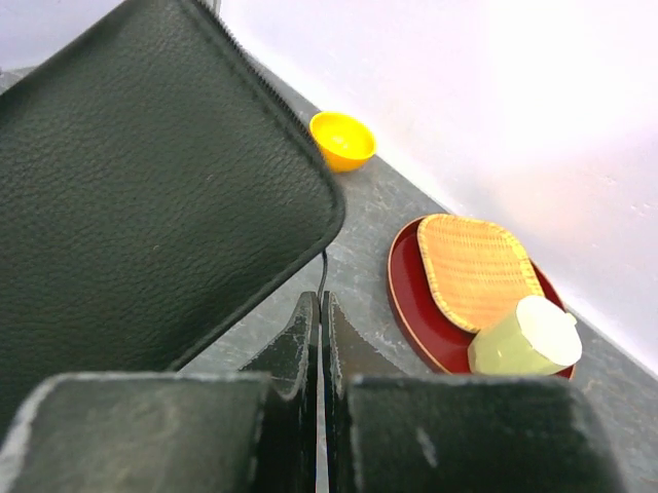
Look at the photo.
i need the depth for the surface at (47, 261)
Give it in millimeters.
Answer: Approximately 125 mm.
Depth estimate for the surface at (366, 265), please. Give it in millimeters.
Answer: 561 mm or so.
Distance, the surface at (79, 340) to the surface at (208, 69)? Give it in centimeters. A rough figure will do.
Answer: I get 10 cm.
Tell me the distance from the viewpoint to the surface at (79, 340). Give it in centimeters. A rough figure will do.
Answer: About 13 cm.
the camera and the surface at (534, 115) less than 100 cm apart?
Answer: yes
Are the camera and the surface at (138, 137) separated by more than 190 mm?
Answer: no
